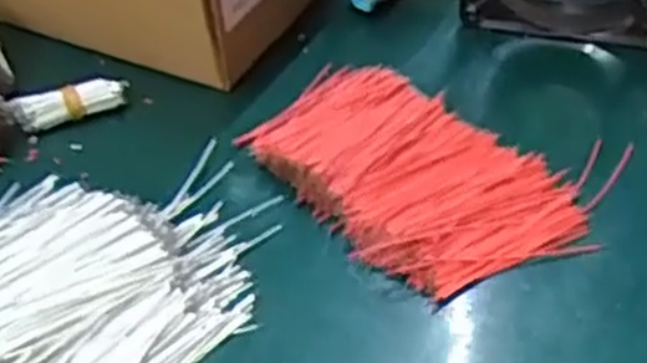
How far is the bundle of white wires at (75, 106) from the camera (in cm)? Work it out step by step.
Edge pixels: (14, 118), (126, 91)
True size ≈ 5.6 cm
Apparent size = √((126 − 14)² + (118 − 91)²) = 115 px
Focal length ≈ 900 px
Distance from the camera = focal length × true size ÷ apparent size = 900 × 5.6 ÷ 115 = 43.8 cm
